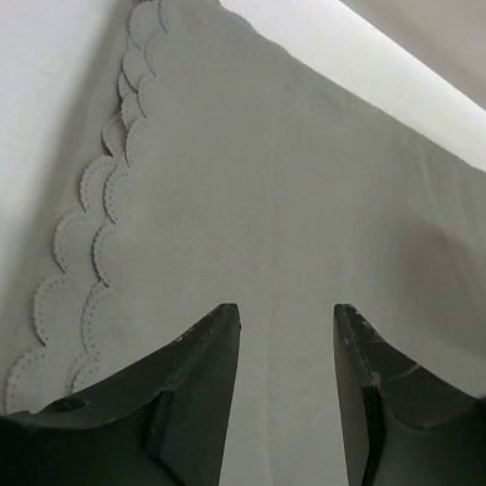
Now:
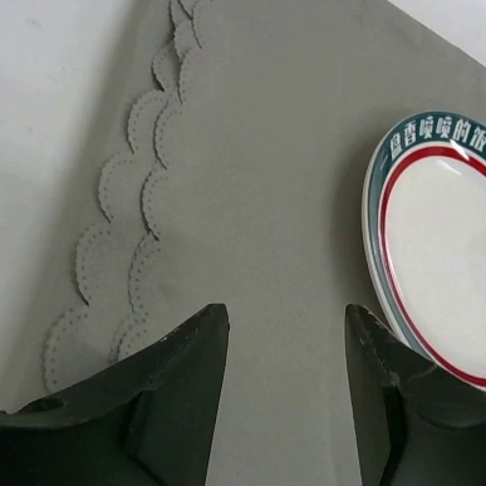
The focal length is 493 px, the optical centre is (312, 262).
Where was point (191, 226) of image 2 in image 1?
[138, 274]
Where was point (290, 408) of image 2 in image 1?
[232, 434]
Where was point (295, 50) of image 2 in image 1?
[231, 116]
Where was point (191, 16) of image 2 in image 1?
[136, 90]
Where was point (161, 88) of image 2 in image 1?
[110, 154]
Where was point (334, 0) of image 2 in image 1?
[266, 71]
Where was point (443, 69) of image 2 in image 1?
[366, 127]
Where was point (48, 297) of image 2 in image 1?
[7, 341]
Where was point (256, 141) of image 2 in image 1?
[197, 196]
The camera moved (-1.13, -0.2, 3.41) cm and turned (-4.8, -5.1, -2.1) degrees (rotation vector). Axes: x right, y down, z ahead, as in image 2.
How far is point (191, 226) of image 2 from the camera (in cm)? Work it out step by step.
In image 1: (138, 274)
Lens distortion: small
Without the rotation = (138, 274) rotated by (4.8, 5.1, 2.1) degrees = (186, 227)
Parallax in x = 186 − 191 = -5 px, too small to triangulate
Depth ≈ 21.8 cm
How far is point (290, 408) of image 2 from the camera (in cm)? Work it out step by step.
In image 1: (232, 434)
Lens distortion: small
Without the rotation = (232, 434) rotated by (4.8, 5.1, 2.1) degrees = (273, 385)
Parallax in y = 385 − 408 = -23 px
Pixels from centre = 385 − 262 = 123 px
Depth = (focal length × move down − pixels from centre × move ahead) ÷ parallax = (493 × (-0.2) − 123 × 3.41) ÷ (-23) = (-98.6 − 419.43) ÷ (-23) = -518.03 ÷ (-23) = 22.5 cm
